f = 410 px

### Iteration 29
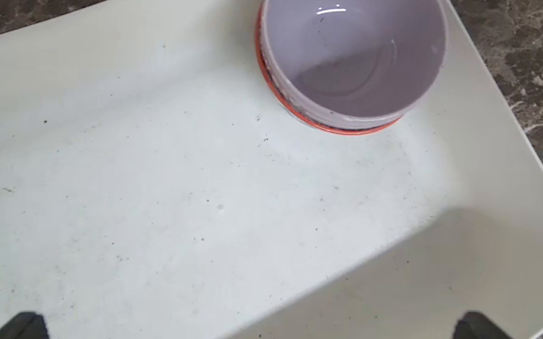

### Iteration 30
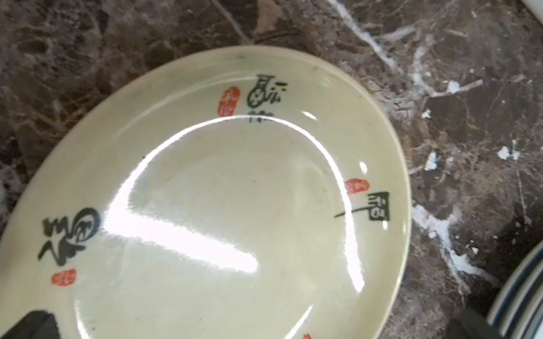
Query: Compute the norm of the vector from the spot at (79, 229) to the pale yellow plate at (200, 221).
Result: 4.2 centimeters
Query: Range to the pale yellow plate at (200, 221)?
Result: 15.3 centimeters
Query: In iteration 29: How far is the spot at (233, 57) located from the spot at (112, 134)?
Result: 10.3 centimeters
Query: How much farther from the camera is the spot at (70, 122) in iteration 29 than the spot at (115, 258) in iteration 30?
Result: 13.8 centimeters
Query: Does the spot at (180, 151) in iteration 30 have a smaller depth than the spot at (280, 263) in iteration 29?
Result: Yes
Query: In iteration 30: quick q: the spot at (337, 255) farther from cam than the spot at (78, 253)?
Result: Yes
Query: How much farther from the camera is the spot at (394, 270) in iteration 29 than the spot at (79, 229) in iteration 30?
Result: 18.3 centimeters
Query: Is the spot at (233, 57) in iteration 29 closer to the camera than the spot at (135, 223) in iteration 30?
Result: No
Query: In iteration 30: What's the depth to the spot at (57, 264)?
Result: 12.6 centimeters
